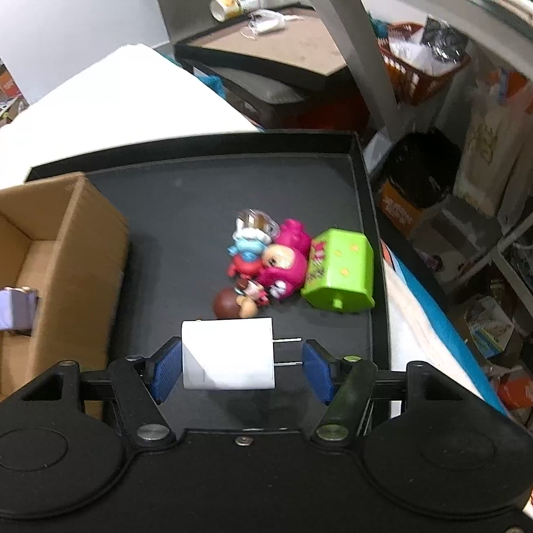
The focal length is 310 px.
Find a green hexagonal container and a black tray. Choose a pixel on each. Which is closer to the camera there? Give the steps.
Green hexagonal container: pixel (340, 265), depth ≈ 20.5 cm
Black tray: pixel (181, 193), depth ≈ 29.7 cm
Depths: 20.5 < 29.7
Closer: green hexagonal container
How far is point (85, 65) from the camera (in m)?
1.091
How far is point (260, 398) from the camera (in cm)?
22.0
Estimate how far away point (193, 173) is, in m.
0.304
